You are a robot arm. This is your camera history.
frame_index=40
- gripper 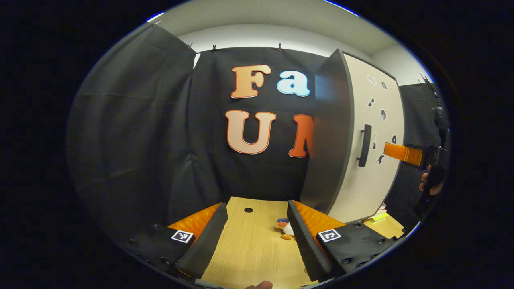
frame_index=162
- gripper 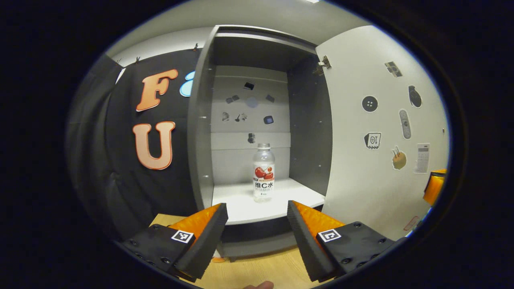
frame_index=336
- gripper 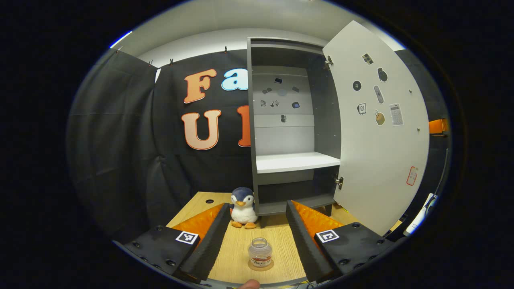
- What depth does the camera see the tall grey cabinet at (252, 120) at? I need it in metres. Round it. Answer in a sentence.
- The camera sees the tall grey cabinet at (252, 120) at a depth of 0.41 metres.
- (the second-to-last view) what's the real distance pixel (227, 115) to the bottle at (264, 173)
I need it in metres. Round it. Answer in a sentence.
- A string stretched from pixel (227, 115) to the bottle at (264, 173) would measure 0.32 metres.
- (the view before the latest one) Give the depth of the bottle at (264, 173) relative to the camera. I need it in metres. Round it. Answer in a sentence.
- Looking through the camera, the bottle at (264, 173) is about 0.35 metres away.
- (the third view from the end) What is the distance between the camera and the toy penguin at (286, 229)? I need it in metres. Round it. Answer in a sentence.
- The toy penguin at (286, 229) appears at a camera distance of 0.48 metres.
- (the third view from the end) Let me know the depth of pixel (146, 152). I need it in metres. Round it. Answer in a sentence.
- Relative to the camera, pixel (146, 152) sits at a depth of 0.50 metres.
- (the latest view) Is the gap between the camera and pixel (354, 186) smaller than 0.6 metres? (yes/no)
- Yes
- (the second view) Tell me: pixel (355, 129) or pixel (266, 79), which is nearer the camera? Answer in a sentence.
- Between pixel (355, 129) and pixel (266, 79), the one closer to the camera is pixel (355, 129).
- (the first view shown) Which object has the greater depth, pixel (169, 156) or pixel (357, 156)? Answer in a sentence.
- From the camera's viewpoint, the farther of pixel (169, 156) and pixel (357, 156) is pixel (169, 156).
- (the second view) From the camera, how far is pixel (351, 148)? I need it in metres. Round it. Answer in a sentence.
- Seen from the camera, pixel (351, 148) lies at a depth of 0.26 metres.
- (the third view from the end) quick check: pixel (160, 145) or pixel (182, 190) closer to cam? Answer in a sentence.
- Looking at pixel (160, 145) and pixel (182, 190), what sits nearer the lens is pixel (160, 145).
